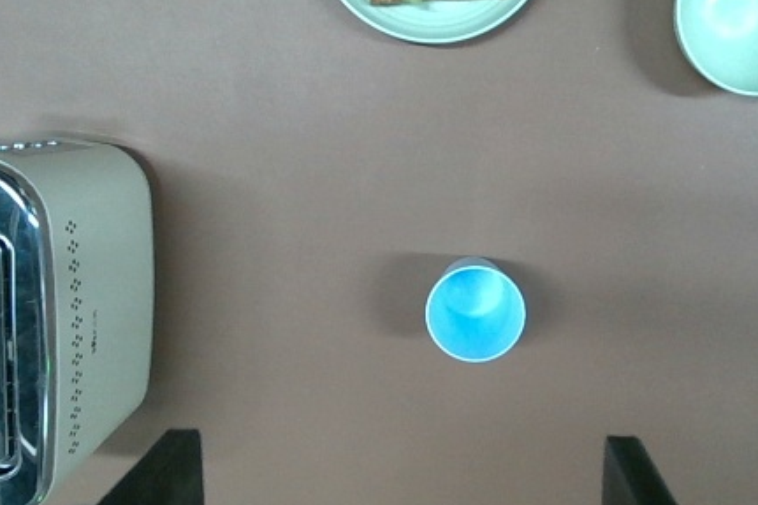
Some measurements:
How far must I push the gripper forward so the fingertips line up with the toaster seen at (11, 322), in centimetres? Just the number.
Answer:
26.4
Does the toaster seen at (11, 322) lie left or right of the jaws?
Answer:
left
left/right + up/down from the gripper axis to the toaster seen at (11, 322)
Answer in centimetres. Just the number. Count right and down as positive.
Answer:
[-26.8, 3.0]
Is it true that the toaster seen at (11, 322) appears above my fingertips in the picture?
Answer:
yes
